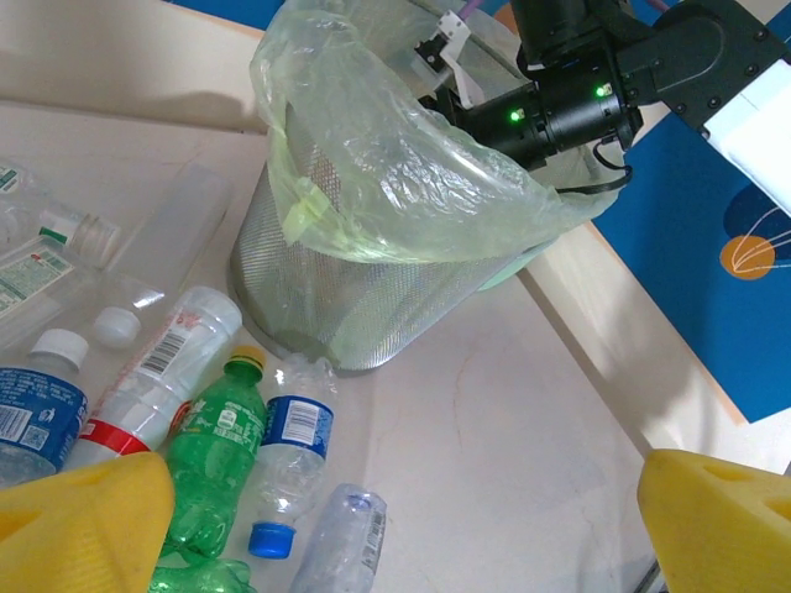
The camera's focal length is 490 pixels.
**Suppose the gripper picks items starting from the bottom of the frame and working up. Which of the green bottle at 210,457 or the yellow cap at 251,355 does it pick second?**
The yellow cap.

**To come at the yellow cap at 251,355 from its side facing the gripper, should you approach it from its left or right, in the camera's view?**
Right.

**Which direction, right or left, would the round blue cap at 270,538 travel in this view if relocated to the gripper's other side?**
Right.

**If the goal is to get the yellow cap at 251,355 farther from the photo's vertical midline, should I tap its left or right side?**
Right.

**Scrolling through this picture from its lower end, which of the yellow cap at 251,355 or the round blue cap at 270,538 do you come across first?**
The round blue cap.

